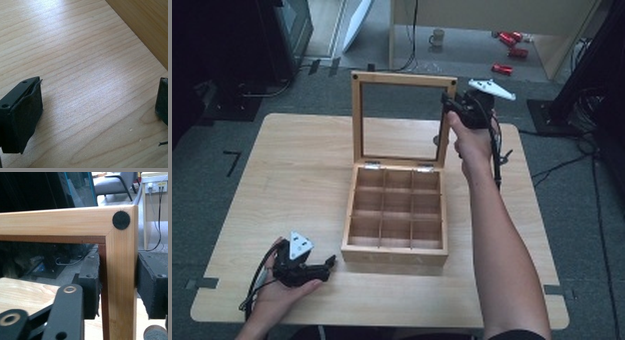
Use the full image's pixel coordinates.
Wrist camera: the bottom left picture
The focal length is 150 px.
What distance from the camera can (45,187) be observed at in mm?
1182

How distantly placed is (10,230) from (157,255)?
1558mm

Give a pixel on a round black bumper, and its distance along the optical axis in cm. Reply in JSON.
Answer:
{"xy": [120, 220], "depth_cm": 8.1}

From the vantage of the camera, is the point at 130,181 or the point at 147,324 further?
the point at 130,181

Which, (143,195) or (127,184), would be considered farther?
(127,184)

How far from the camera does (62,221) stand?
0.323 ft

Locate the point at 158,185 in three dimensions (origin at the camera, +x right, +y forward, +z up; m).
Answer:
(0.591, 1.130, 0.560)

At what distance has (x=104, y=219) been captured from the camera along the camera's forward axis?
0.279ft

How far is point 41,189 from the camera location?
120.8cm

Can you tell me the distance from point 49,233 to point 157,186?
131.1cm

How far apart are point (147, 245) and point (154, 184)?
2.168 feet

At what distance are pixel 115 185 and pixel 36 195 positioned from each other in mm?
1828

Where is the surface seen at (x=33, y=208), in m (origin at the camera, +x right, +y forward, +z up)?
(-0.424, 1.369, 0.410)

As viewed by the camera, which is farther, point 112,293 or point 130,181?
point 130,181

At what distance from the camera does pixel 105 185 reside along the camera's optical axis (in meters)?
2.661

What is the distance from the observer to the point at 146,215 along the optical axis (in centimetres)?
134.7

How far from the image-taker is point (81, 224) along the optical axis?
93mm

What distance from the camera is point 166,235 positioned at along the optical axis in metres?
1.678
